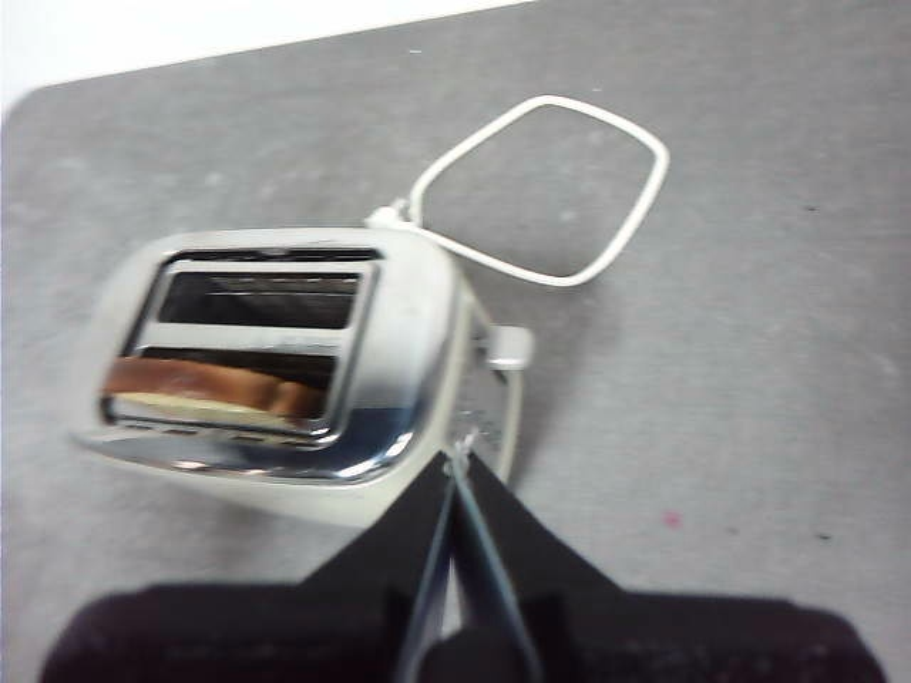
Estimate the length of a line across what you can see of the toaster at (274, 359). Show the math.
Physical size ≈ 28.8 cm
Edge pixels: (90, 326), (518, 404)
Size in the image = √((518 - 90)² + (404 - 326)²) = 435 px
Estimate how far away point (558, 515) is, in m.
0.457
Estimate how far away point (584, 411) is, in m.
0.484
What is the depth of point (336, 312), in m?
0.406
